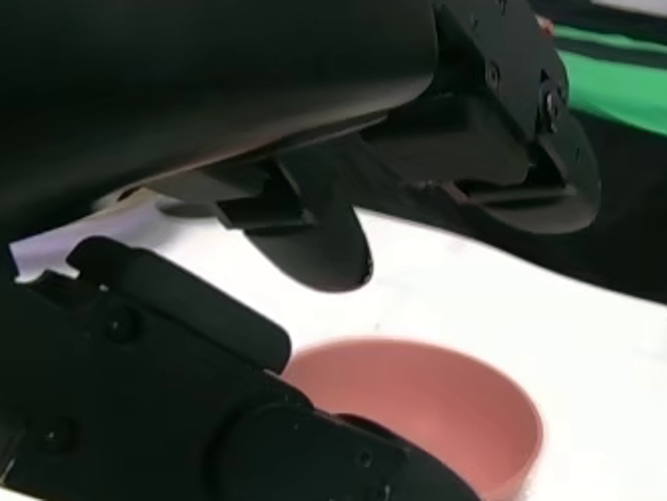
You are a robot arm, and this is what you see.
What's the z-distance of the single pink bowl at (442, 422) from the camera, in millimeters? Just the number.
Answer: 349
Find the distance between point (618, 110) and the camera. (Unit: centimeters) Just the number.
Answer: 80.3
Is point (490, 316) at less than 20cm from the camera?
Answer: No
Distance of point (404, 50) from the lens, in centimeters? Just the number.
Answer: 8.6
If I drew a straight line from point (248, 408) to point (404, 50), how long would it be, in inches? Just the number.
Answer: 2.1
